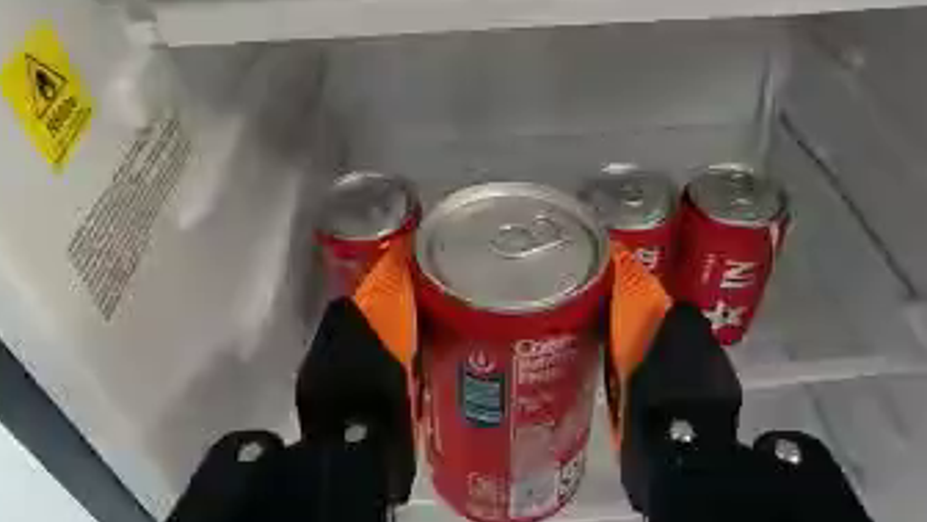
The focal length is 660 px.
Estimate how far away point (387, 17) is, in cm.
22.5
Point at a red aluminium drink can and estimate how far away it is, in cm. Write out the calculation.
Location: (633, 197)
Edge pixels: (596, 174), (674, 236)
Size in the image = sqrt((674 - 596)^2 + (236 - 174)^2) = 100 px
True size: about 5.3 cm
Depth = focal length * true size / size in the image = 660 * 5.3 / 100 = 35.0 cm
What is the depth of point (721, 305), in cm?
36.5
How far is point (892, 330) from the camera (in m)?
0.43
